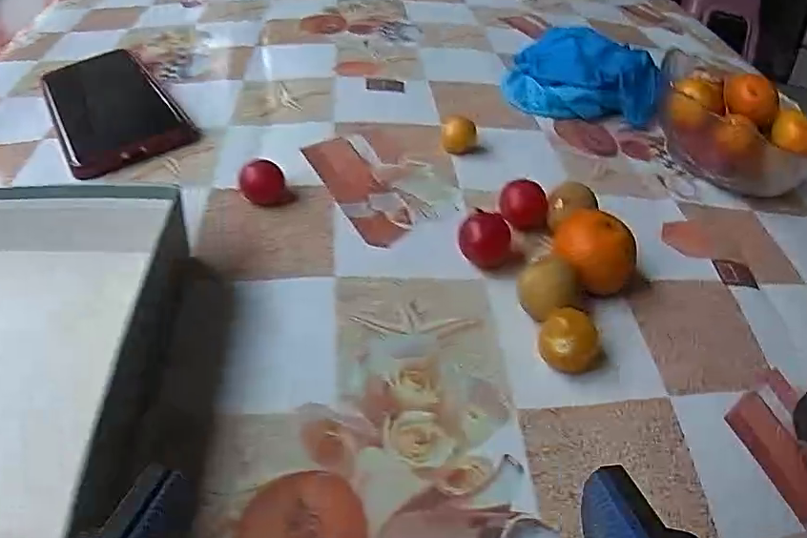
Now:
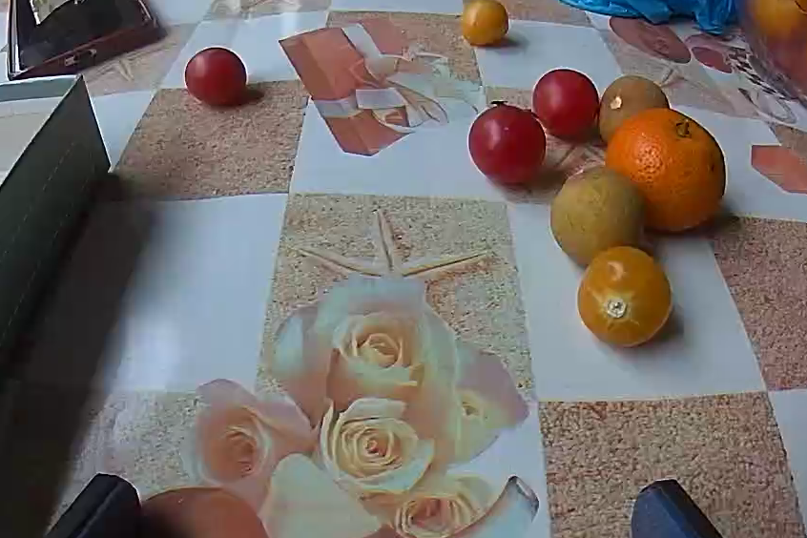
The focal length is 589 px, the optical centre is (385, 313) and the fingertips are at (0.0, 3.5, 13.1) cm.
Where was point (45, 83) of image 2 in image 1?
[137, 188]
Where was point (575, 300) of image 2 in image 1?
[536, 344]
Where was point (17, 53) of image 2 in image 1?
[70, 145]
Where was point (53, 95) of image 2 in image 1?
[150, 198]
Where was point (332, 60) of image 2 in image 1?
[346, 168]
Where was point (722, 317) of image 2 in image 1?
[636, 350]
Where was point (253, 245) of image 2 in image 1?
[316, 314]
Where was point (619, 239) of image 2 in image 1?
[563, 303]
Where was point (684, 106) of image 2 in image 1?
[610, 198]
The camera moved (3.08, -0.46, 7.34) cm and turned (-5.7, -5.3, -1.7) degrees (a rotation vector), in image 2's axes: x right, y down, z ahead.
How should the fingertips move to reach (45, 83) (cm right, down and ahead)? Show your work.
Match in image 1: (137, 188)
Lens distortion: too large to triangulate
Depth by eye ≈ 15.4 cm
Right of the camera ≈ -10.8 cm
Down from the camera ≈ -7.3 cm
Offset = (right, down, depth) − fingertips = (-10.8, -7.3, 15.4) − (0.0, 3.5, 13.1) = (-10.8, -10.8, 2.3) cm
Between the fingers? no
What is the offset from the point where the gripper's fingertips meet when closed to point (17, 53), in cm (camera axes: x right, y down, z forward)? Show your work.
Match in image 1: (70, 145)
Lens distortion: too large to triangulate
Depth by eye ≈ 22.9 cm
Right of the camera ≈ -18.2 cm
Down from the camera ≈ -12.9 cm
Offset = (right, down, depth) − fingertips = (-18.2, -12.9, 22.9) − (0.0, 3.5, 13.1) = (-18.2, -16.4, 9.8) cm
Between the fingers? no
